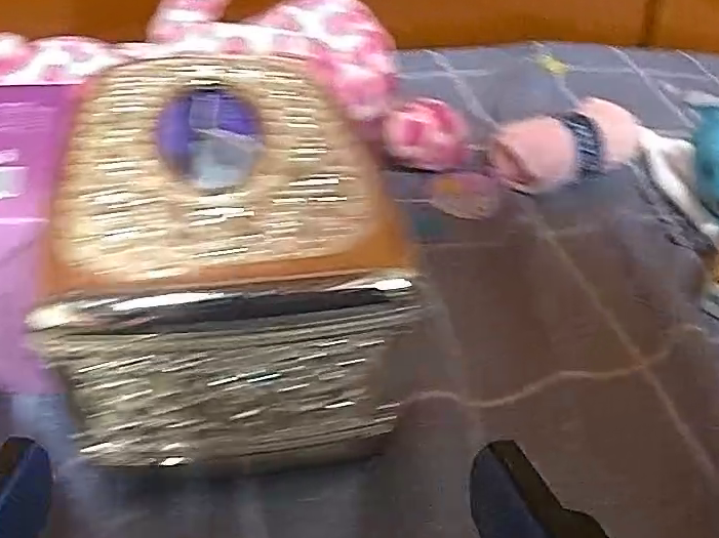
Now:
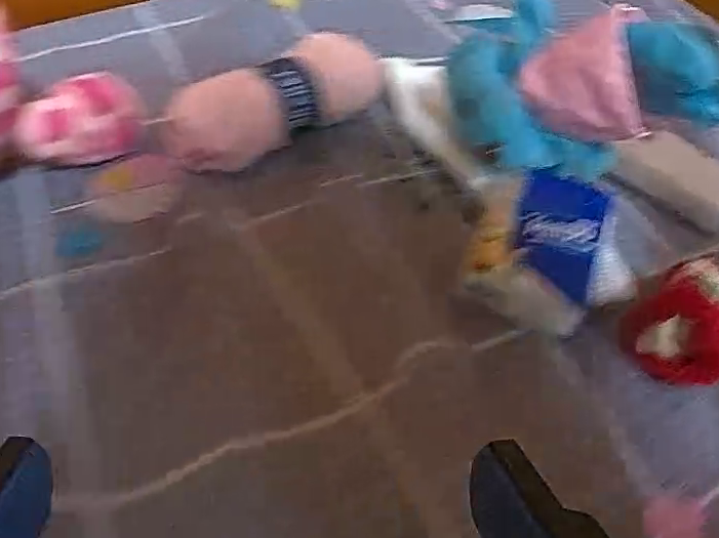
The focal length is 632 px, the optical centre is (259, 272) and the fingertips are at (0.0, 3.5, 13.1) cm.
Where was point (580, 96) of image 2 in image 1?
out of view
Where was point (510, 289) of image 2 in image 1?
out of view
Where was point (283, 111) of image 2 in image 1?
[576, 154]
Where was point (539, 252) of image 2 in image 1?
out of view
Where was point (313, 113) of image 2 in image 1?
[594, 160]
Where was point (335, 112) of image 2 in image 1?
[608, 162]
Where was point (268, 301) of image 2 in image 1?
[574, 288]
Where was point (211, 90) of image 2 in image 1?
[529, 128]
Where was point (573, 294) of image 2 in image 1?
out of view
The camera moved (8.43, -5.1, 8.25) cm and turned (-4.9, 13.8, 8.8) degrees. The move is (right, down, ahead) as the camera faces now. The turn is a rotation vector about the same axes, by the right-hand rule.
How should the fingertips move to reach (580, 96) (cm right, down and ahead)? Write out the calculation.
Match in image 1: out of view, so can't triangulate
Depth by eye ≈ 24.7 cm
Right of the camera ≈ 14.2 cm
Down from the camera ≈ -7.8 cm
Offset = (right, down, depth) − fingertips = (14.2, -7.8, 24.7) − (0.0, 3.5, 13.1) = (14.2, -11.3, 11.6) cm
Between the fingers? no
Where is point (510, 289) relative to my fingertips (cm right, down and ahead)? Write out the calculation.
Match in image 1: out of view, so can't triangulate
Depth by eye ≈ 23.8 cm
Right of the camera ≈ 10.0 cm
Down from the camera ≈ 0.7 cm
Offset = (right, down, depth) − fingertips = (10.0, 0.7, 23.8) − (0.0, 3.5, 13.1) = (10.0, -2.8, 10.7) cm
Between the fingers? no
